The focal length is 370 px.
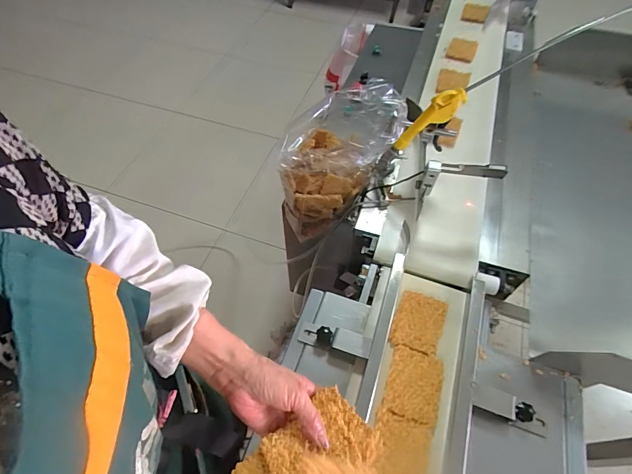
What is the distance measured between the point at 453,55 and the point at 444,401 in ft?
2.697

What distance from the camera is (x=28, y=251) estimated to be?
0.581ft

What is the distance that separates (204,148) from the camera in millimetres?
2130

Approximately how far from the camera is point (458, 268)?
0.608 metres

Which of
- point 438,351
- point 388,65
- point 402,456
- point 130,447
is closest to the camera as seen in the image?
point 130,447

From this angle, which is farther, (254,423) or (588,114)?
(588,114)

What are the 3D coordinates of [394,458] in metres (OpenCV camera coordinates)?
(0.093, 0.264, 0.446)

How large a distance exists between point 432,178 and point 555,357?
0.298 m

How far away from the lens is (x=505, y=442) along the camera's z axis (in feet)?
1.557

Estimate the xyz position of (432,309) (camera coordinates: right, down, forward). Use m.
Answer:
(0.172, 0.108, 0.555)

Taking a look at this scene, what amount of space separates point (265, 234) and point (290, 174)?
4.403ft

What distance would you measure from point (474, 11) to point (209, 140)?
5.017ft

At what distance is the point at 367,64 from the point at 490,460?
117.4 cm

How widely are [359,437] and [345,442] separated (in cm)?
2.1

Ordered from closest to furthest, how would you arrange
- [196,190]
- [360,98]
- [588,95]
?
[360,98] < [588,95] < [196,190]

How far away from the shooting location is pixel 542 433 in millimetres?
477

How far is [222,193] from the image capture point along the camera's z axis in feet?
7.122

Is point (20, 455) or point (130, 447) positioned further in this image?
point (130, 447)

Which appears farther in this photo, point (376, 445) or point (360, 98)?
point (360, 98)

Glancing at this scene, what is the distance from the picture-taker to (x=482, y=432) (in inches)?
18.91

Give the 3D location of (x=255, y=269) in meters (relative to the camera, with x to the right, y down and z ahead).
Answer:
(-0.243, 0.132, 1.483)

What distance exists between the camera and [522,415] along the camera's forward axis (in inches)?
18.61

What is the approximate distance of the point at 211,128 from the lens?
2.103 meters
